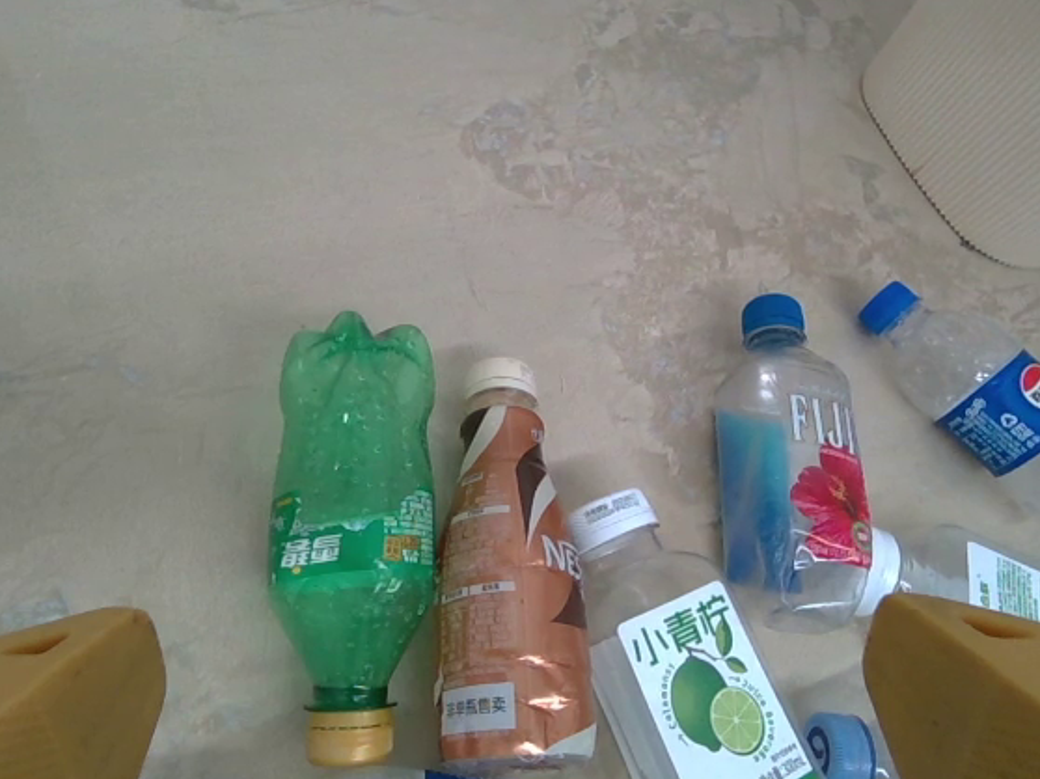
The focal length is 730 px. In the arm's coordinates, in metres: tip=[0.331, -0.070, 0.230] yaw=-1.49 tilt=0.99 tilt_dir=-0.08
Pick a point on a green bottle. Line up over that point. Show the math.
Green bottle: at (353, 520)
Where the gripper would land: (377, 717)
Error right in the image ≈ -0.015 m
Error up in the image ≈ 0.060 m
Image right, in the arm's axes = (cos(yaw), sin(yaw)) = (cos(-1.49), sin(-1.49)) = (0.081, -0.997)
Image up, in the arm's axes = (-sin(yaw), cos(yaw)) = (0.997, 0.081)
Move = error right · image right + error up · image up = -0.015 · (0.081, -0.997) + 0.060 · (0.997, 0.081) = (0.059, 0.020) m
Target = tip + move = (0.331, -0.070) + (0.059, 0.020) = (0.390, -0.050) m
Distance to move = √(0.059² + 0.020²) = 0.062 m
Lined up to begin with (within 0.02 m)? 0.062 ≥ 0.02, so no
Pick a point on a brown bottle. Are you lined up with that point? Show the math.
Brown bottle: at (507, 576)
Where the gripper would land: (377, 717)
Error right in the image ≈ 0.040 m
Error up in the image ≈ 0.045 m
Image right, in the arm's axes = (cos(yaw), sin(yaw)) = (cos(-1.49), sin(-1.49)) = (0.081, -0.997)
Image up, in the arm's axes = (-sin(yaw), cos(yaw)) = (0.997, 0.081)
Move = error right · image right + error up · image up = 0.040 · (0.081, -0.997) + 0.045 · (0.997, 0.081) = (0.048, -0.036) m
Target = tip + move = (0.331, -0.070) + (0.048, -0.036) = (0.379, -0.106) m
Distance to move = √(0.048² + (-0.036)²) = 0.060 m
Lined up (within 0.02 m)? 0.060 ≥ 0.02, so no
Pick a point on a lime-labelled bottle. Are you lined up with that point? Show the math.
Lime-labelled bottle: at (684, 660)
Where the gripper would land: (377, 717)
Error right in the image ≈ 0.114 m
Error up in the image ≈ 0.022 m
Image right, in the arm's axes = (cos(yaw), sin(yaw)) = (cos(-1.49), sin(-1.49)) = (0.081, -0.997)
Image up, in the arm's axes = (-sin(yaw), cos(yaw)) = (0.997, 0.081)
Move = error right · image right + error up · image up = 0.114 · (0.081, -0.997) + 0.022 · (0.997, 0.081) = (0.031, -0.112) m
Target = tip + move = (0.331, -0.070) + (0.031, -0.112) = (0.362, -0.182) m
Distance to move = √(0.031² + (-0.112)²) = 0.116 m
Lined up (within 0.02 m)? 0.116 ≥ 0.02, so no
